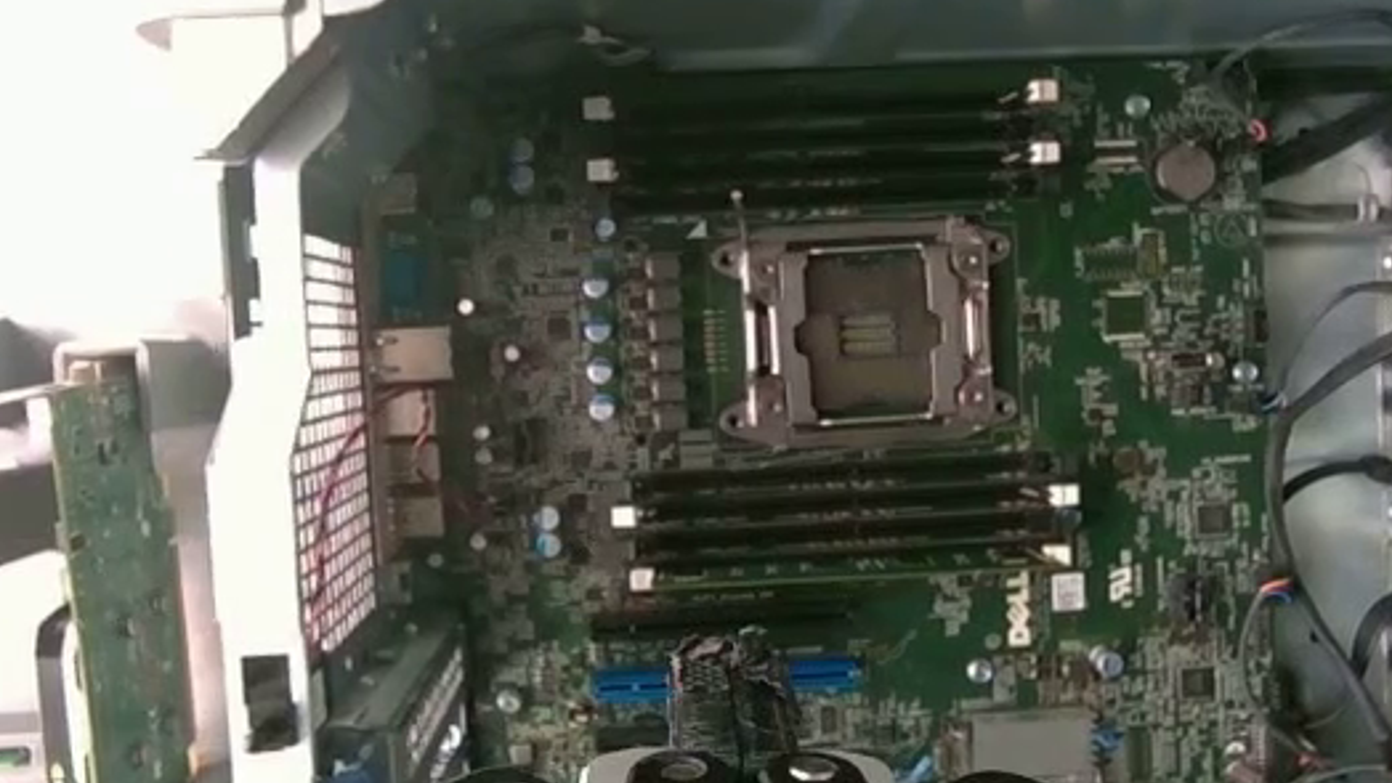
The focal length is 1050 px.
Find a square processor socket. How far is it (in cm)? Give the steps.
Location: (862, 335)
Edges: (744, 338), (989, 330)
Size in pixels = √((989 - 744)² + (338 - 330)²) = 245 px
Actual size ≈ 8.4 cm
Distance from the camera = focal length × actual size / size in pixels = 1050 × 8.4 / 245 = 36.0 cm
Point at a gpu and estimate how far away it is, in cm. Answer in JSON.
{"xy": [118, 627], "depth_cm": 31.0}
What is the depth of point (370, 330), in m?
0.33
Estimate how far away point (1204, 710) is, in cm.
37.1
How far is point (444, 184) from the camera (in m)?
0.35
